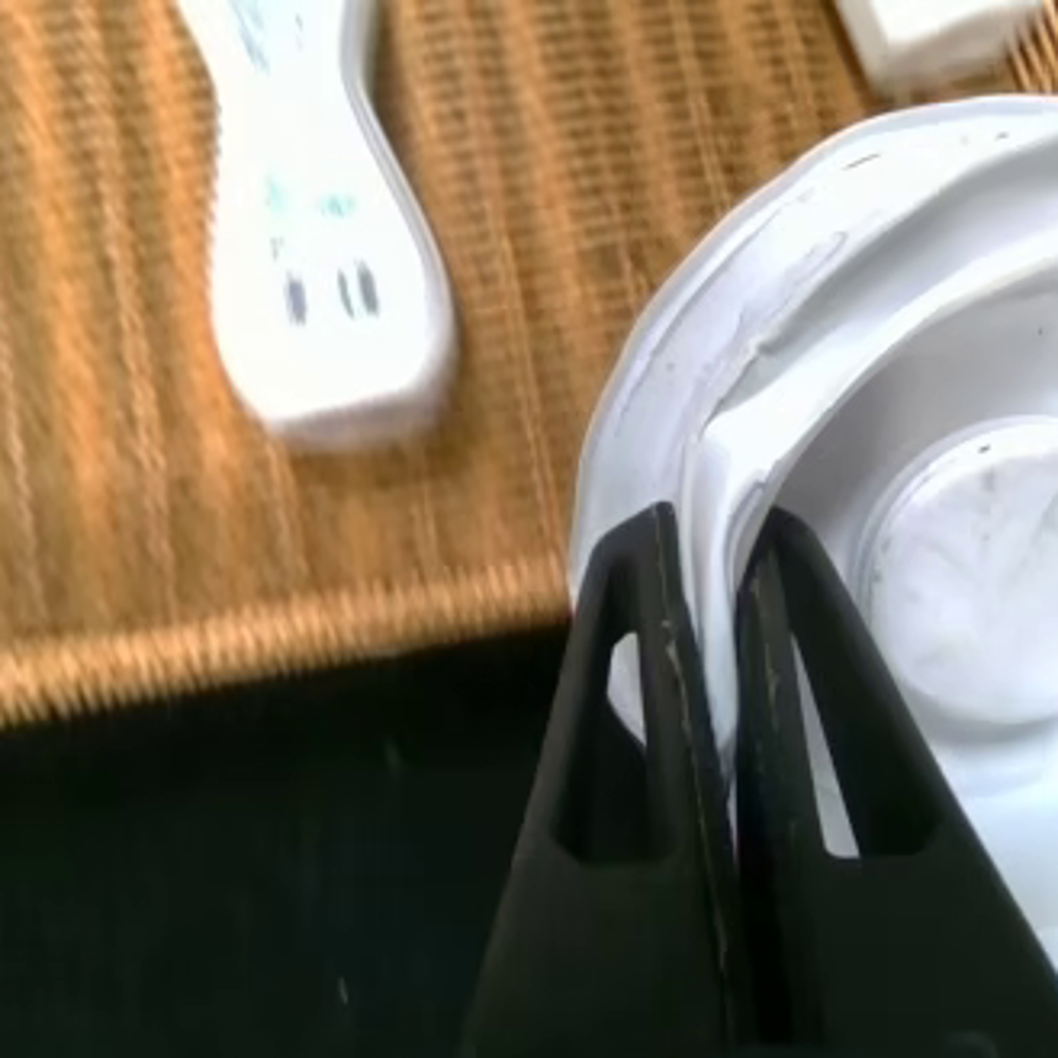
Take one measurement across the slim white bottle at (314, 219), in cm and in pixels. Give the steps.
True span ≈ 4.2 cm
Edges: (209, 231), (420, 208)
Span in pixels = √((420 − 209)² + (231 − 208)²) = 212 px
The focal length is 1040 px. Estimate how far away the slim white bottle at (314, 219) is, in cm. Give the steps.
Distance from the camera = focal length × true span / span in pixels = 1040 × 4.2 / 212 = 20.6 cm
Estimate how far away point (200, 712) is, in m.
0.230
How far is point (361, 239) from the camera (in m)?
0.208
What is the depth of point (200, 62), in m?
0.238
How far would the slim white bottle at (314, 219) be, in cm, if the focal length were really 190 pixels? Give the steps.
Distance from the camera = focal length × true span / span in pixels = 190 × 4.2 / 212 = 3.8 cm
